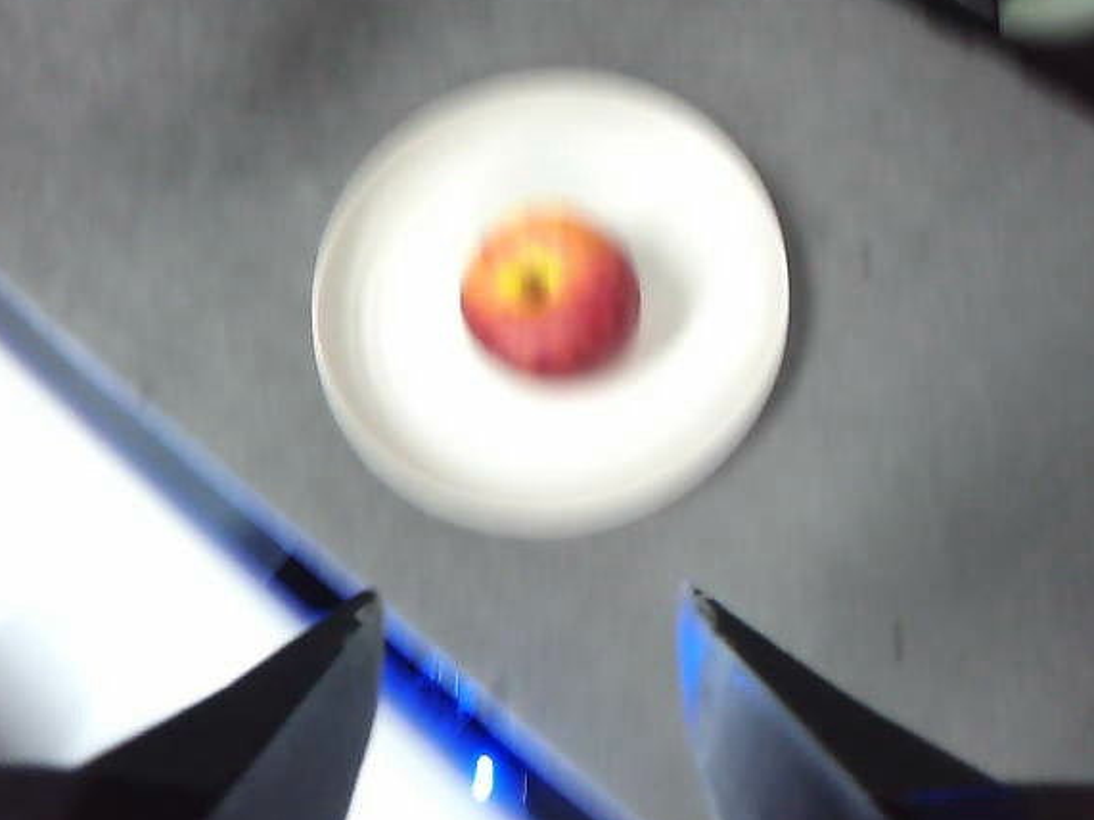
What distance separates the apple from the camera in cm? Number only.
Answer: 31.7
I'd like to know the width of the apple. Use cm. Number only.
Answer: 6.6
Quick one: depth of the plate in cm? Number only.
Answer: 37.0
